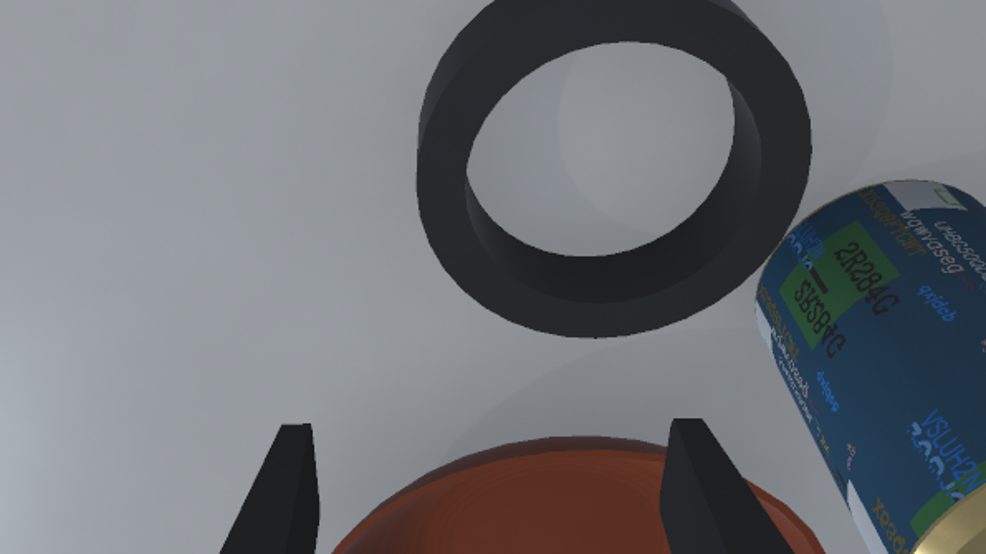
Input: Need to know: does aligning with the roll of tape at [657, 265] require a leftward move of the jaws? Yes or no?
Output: no
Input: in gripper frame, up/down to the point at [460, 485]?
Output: down: 14.3 cm
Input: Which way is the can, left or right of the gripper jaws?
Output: right
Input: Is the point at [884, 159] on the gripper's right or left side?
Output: right
